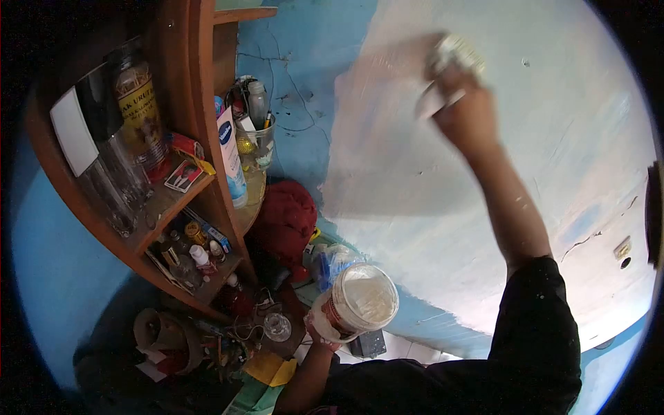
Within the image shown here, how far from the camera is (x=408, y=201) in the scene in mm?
463

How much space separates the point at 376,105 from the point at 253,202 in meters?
0.287

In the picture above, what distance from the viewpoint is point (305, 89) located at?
1.195 ft

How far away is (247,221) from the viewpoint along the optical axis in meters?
0.349

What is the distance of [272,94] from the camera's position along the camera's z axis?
1.322 feet

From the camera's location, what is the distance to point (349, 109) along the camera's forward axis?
36.5 cm

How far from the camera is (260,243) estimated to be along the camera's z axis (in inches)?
21.15

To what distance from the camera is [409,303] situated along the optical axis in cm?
81.4

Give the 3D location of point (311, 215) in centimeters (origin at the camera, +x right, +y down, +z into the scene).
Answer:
(-6.9, 0.0, 58.6)

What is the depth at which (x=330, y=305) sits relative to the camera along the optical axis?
0.403 meters

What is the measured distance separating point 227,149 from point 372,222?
411 mm

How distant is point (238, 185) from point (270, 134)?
0.121 metres

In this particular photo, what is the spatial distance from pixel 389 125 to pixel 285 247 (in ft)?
1.310

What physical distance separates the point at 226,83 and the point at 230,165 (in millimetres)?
224

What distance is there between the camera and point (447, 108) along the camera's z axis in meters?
0.175

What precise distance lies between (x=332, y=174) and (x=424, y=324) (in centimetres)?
92.6

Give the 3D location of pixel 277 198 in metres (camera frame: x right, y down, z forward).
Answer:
(-0.156, -0.046, 0.543)

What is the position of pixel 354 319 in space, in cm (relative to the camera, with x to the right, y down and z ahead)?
(3.2, 18.6, 34.9)
